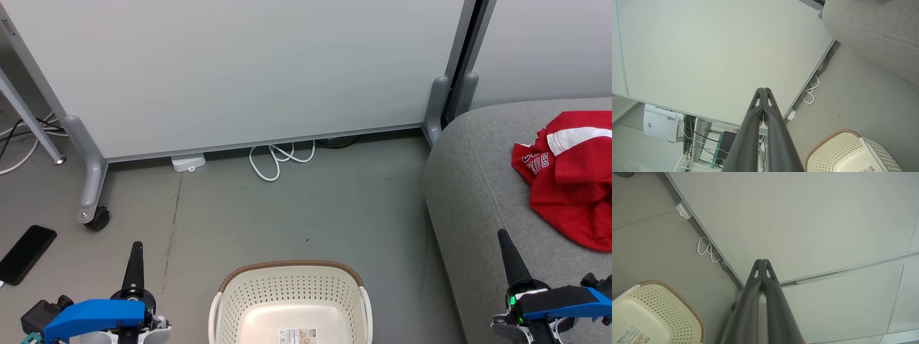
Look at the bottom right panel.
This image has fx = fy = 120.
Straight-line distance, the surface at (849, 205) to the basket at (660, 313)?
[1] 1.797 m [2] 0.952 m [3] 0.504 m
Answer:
2
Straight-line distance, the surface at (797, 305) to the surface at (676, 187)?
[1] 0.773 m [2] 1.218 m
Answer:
2
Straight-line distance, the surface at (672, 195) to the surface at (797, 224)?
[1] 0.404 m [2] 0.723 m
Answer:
2
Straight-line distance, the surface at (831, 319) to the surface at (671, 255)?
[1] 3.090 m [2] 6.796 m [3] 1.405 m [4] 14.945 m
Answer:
3
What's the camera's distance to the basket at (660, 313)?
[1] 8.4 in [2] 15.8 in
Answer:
2
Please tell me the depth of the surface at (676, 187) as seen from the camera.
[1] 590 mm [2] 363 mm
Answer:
1
